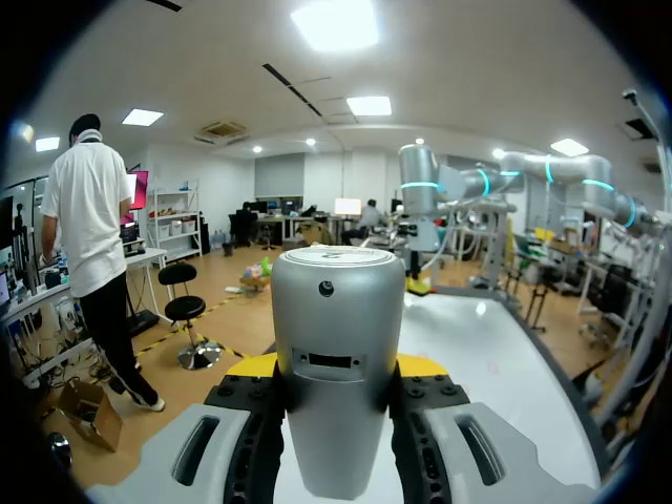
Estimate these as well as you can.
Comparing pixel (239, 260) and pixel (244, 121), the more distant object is pixel (239, 260).
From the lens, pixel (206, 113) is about 2.42 m away.
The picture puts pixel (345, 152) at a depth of 4.90 m.
